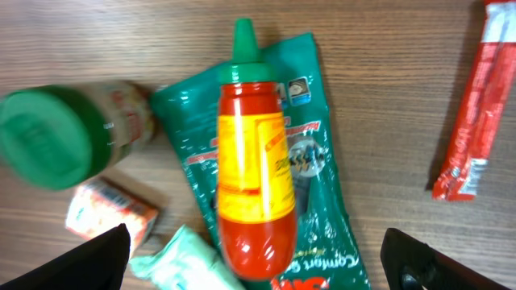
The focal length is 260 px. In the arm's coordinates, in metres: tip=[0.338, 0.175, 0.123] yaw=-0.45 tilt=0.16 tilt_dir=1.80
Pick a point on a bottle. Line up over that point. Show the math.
Bottle: pixel (255, 198)
Where the gripper would land: (268, 161)
Error right in the image: about -0.008 m
Error up in the image: about -0.025 m
Image right, in the arm's axes = (cos(yaw), sin(yaw)) = (cos(-0.45), sin(-0.45)) = (0.900, -0.435)
Image up, in the arm's axes = (-sin(yaw), cos(yaw)) = (0.435, 0.900)
Move = error right * image right + error up * image up = -0.008 * (0.900, -0.435) + (-0.025) * (0.435, 0.900) = (-0.018, -0.019) m
Target = tip + move = (0.338, 0.175) + (-0.018, -0.019) = (0.320, 0.156) m
Distance to move = sqrt((-0.018)^2 + (-0.019)^2) = 0.026 m
Lined up before moving (within 0.02 m)? 0.026 >= 0.02, so no
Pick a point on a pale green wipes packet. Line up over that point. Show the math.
Pale green wipes packet: pixel (187, 267)
Where the gripper would land: (268, 161)
Error right in the image: about -0.075 m
Error up in the image: about -0.120 m
Image right, in the arm's axes = (cos(yaw), sin(yaw)) = (cos(-0.45), sin(-0.45)) = (0.900, -0.435)
Image up, in the arm's axes = (-sin(yaw), cos(yaw)) = (0.435, 0.900)
Move = error right * image right + error up * image up = -0.075 * (0.900, -0.435) + (-0.120) * (0.435, 0.900) = (-0.120, -0.075) m
Target = tip + move = (0.338, 0.175) + (-0.120, -0.075) = (0.218, 0.100) m
Distance to move = sqrt((-0.120)^2 + (-0.075)^2) = 0.142 m
Lined up before moving (within 0.02 m)? 0.142 >= 0.02, so no
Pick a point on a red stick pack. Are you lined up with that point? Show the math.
Red stick pack: pixel (486, 93)
Where the gripper would land: (268, 161)
Error right in the image: about 0.151 m
Error up in the image: about 0.041 m
Image right, in the arm's axes = (cos(yaw), sin(yaw)) = (cos(-0.45), sin(-0.45)) = (0.900, -0.435)
Image up, in the arm's axes = (-sin(yaw), cos(yaw)) = (0.435, 0.900)
Move = error right * image right + error up * image up = 0.151 * (0.900, -0.435) + 0.041 * (0.435, 0.900) = (0.154, -0.029) m
Target = tip + move = (0.338, 0.175) + (0.154, -0.029) = (0.492, 0.146) m
Distance to move = sqrt(0.154^2 + (-0.029)^2) = 0.157 m
Lined up (within 0.02 m)? 0.157 >= 0.02, so no
